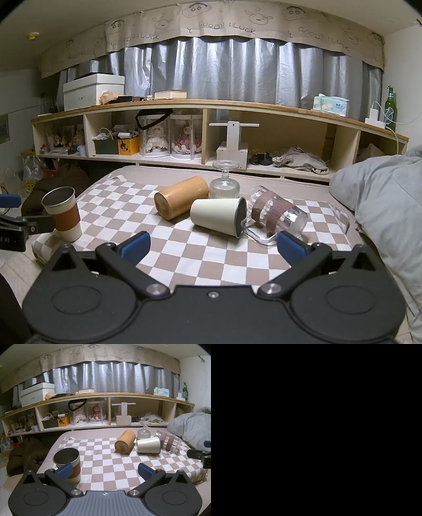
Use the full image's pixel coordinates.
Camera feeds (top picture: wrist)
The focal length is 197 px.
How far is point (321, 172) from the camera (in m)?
0.85
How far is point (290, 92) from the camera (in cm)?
95.7
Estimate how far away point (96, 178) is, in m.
1.04
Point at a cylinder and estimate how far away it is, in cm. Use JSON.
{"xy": [182, 196], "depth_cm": 43.9}
